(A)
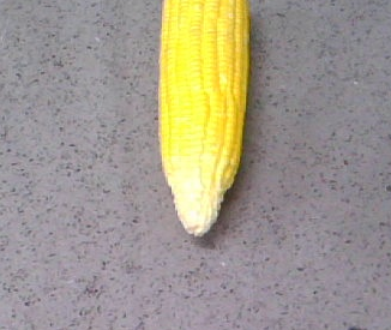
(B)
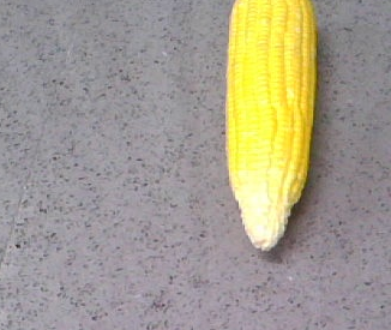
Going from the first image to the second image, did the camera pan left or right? Left
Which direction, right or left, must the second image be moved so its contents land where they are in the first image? Left
